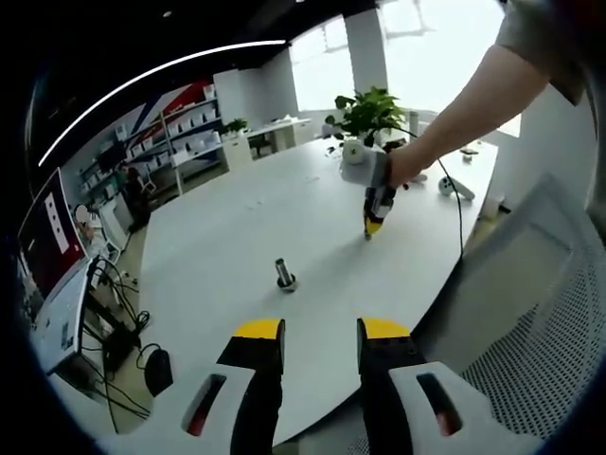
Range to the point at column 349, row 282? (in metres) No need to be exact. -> 0.35 m
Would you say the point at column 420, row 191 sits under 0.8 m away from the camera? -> Yep
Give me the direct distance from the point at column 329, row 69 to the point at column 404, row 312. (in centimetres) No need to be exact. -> 404 cm
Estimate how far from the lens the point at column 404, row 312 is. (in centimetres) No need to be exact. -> 28 cm
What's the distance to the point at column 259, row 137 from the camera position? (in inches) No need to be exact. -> 145 in
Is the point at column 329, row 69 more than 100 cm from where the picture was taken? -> Yep
